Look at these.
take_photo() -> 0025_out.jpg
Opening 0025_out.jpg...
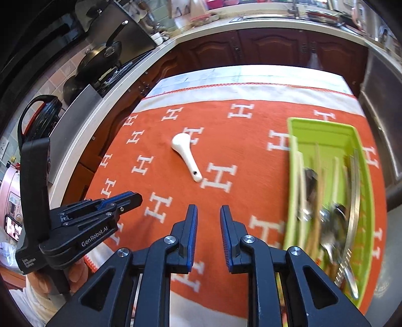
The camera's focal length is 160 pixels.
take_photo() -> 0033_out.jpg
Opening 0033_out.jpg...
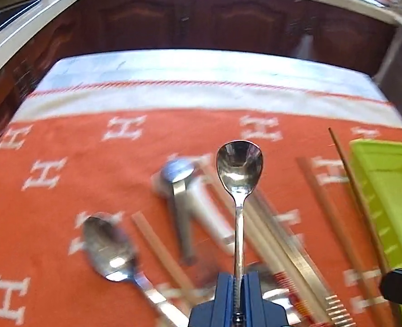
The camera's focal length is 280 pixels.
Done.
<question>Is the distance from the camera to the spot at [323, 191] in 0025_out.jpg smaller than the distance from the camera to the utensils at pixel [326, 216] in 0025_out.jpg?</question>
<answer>No</answer>
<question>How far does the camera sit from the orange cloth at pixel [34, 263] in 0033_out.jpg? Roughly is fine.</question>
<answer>~22 cm</answer>
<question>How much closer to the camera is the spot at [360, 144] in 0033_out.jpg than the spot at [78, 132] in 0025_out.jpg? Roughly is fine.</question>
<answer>8 cm</answer>
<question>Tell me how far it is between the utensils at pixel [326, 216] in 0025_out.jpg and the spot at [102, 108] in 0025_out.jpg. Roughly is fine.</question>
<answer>~61 cm</answer>
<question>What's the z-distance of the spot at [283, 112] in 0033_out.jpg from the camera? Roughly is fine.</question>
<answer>~38 cm</answer>
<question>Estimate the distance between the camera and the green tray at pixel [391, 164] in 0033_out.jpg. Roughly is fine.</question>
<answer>~31 cm</answer>
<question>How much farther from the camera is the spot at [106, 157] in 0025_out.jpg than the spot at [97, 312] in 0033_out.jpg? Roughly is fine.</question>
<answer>19 cm</answer>
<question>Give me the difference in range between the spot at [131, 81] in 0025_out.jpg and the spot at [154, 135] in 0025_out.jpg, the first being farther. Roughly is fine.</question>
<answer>~13 cm</answer>
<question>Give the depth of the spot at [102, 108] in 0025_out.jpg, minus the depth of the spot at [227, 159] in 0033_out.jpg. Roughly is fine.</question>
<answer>23 cm</answer>
